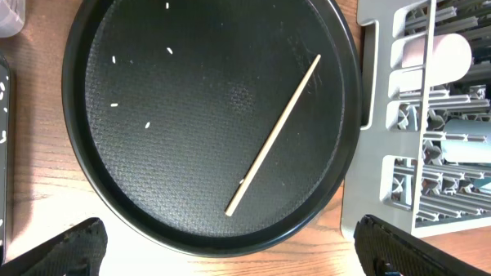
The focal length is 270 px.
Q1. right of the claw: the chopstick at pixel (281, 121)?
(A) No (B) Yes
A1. (B) Yes

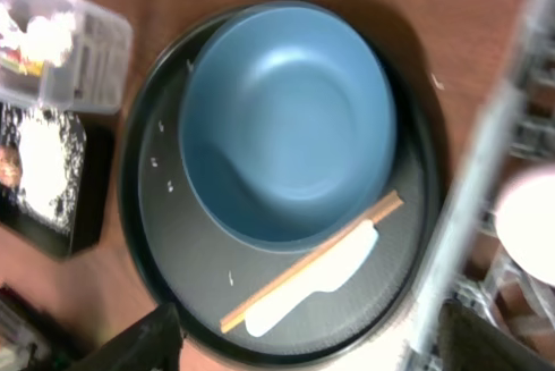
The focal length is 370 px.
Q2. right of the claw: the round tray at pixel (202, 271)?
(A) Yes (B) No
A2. (B) No

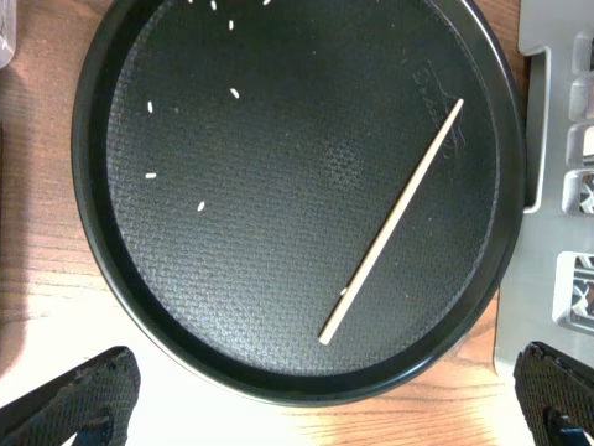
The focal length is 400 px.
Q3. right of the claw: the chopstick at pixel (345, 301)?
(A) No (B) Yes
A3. (B) Yes

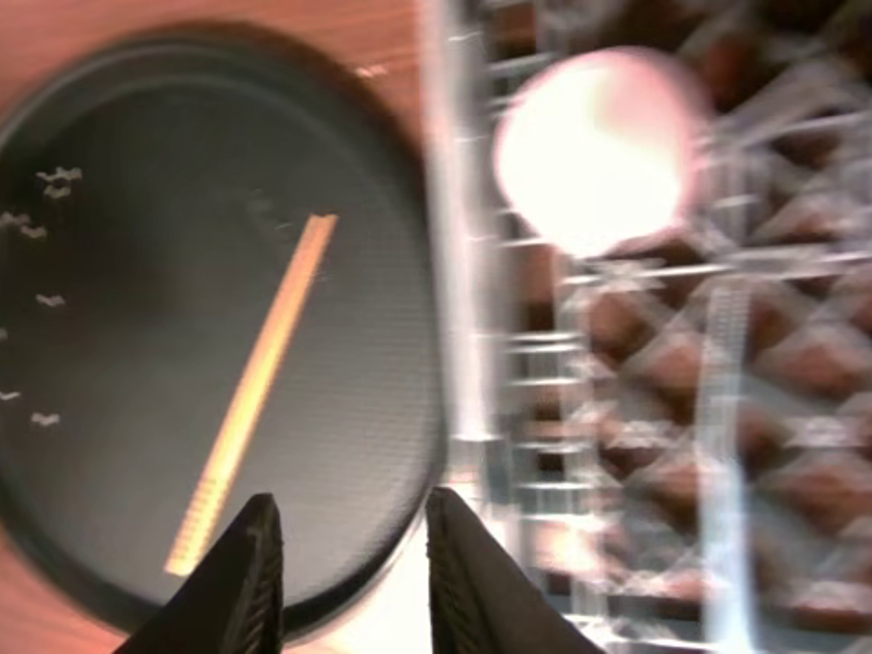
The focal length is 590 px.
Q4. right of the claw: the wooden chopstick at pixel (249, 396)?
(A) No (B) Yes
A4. (A) No

